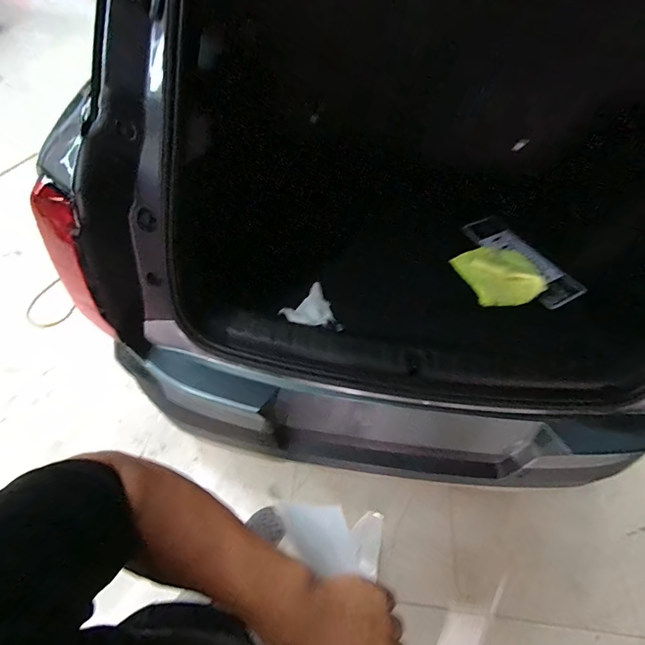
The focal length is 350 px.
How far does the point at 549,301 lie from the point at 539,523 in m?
0.88

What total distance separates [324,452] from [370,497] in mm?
465

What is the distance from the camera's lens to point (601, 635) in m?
1.08

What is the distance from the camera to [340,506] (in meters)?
1.34

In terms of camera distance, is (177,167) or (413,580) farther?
(413,580)

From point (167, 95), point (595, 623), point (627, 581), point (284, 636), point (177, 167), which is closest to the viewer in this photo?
point (284, 636)

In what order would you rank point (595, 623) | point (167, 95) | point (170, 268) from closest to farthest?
1. point (167, 95)
2. point (170, 268)
3. point (595, 623)

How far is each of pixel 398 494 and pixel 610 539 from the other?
81.5 centimetres

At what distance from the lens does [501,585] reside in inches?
49.27

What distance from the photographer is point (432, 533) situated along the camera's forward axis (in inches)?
48.93

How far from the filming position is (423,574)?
1205 mm

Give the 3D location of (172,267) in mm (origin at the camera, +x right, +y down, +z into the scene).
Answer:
(-309, -114, 729)

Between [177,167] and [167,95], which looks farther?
[177,167]

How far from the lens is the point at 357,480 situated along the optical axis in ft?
4.42

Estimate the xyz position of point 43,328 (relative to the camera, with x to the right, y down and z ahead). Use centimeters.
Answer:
(-136.8, 3.1, 172.9)

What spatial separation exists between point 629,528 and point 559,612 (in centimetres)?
42.7

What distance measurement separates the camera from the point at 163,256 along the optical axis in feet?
2.32

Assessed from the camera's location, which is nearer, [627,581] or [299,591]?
[299,591]

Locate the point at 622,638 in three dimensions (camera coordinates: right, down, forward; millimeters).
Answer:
(917, 966, 1076)

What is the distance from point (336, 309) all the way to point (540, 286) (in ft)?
1.80

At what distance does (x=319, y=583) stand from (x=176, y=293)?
631 mm

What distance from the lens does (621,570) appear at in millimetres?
1255

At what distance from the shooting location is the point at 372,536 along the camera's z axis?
4.024ft
